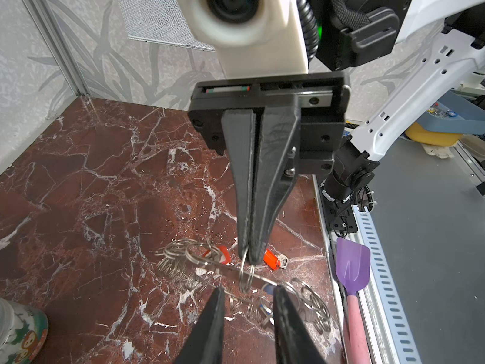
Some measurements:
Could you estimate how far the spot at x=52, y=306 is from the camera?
33.1 centimetres, roughly.
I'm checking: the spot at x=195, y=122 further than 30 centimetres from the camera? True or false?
false
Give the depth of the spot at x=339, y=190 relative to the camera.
That's 45.4 centimetres.
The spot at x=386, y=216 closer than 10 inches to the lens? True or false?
false
